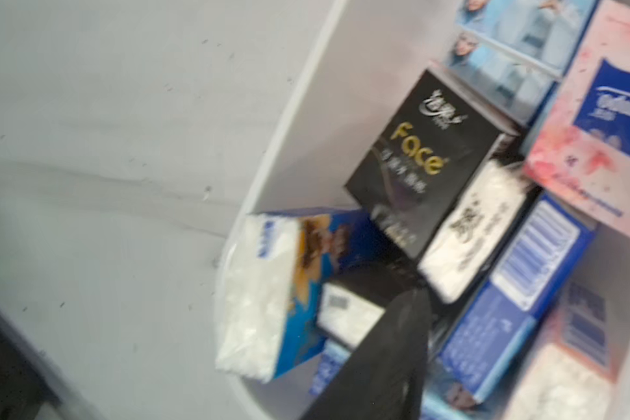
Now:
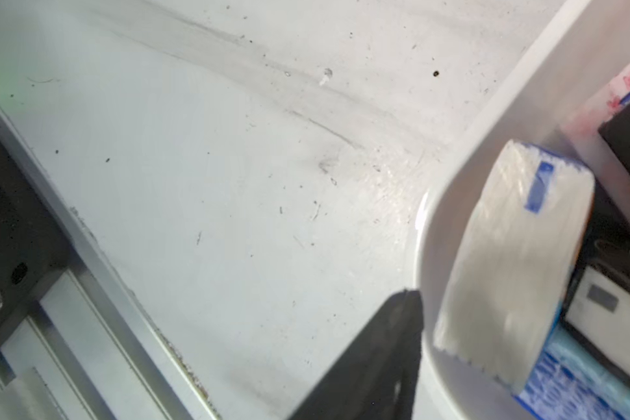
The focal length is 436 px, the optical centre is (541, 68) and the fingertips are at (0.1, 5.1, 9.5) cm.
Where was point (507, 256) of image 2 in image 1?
[244, 291]
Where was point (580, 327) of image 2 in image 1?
[326, 326]
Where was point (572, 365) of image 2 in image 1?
[333, 354]
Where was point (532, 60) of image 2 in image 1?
[274, 146]
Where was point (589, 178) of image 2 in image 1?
[298, 225]
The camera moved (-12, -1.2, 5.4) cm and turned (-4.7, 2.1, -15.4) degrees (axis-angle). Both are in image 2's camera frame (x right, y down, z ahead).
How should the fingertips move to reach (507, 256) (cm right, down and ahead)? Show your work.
Same point in image 1: (244, 291)
Lens distortion: small
With the camera's turn undone = (244, 291) rotated by (4.7, -2.1, 15.4) degrees = (185, 166)
Disparity in x = 185 - 507 = -322 px
Pixels from centre = 185 - 541 = -356 px
Depth = (focal length · move right - pixels from centre · move ahead) / disparity = (436 · (-12) - (-356) · 5.4) / (-322) = (-5232 - (-1922.4)) / (-322) = -3309.6 / (-322) = 10.3 cm
Right of the camera ≈ -0.8 cm
Down from the camera ≈ 4.2 cm
From the fingertips = (right, down, depth) - fingertips = (-0.8, 4.2, 10.3) - (0.1, 5.1, 9.5) = (-0.9, -0.9, 0.8) cm
Would the fingertips close on that exact spot? maybe
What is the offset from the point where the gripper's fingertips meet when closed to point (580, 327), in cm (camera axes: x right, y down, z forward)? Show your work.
Same point in image 1: (326, 326)
Lens distortion: small
With the camera's turn undone = (326, 326) rotated by (4.7, -2.1, 15.4) degrees = (259, 219)
Disparity in x = 259 - 580 = -321 px
Pixels from centre = 259 - 541 = -282 px
Depth = (focal length · move right - pixels from centre · move ahead) / disparity = (436 · (-12) - (-282) · 5.4) / (-321) = (-5232 - (-1522.8)) / (-321) = -3709.2 / (-321) = 11.6 cm
Right of the camera ≈ 1.0 cm
Down from the camera ≈ 6.4 cm
From the fingertips = (right, down, depth) - fingertips = (1.0, 6.4, 11.6) - (0.1, 5.1, 9.5) = (0.9, 1.3, 2.1) cm
Would the fingertips close on that exact spot? no
